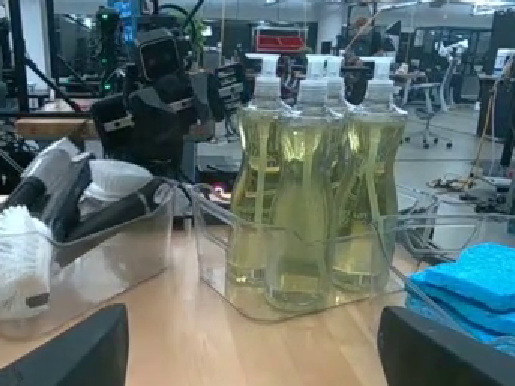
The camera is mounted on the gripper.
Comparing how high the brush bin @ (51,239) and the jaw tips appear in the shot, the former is higher.
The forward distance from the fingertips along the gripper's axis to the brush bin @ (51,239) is 346mm.
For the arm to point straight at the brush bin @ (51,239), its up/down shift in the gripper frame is 94mm down.
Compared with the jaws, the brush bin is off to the left.
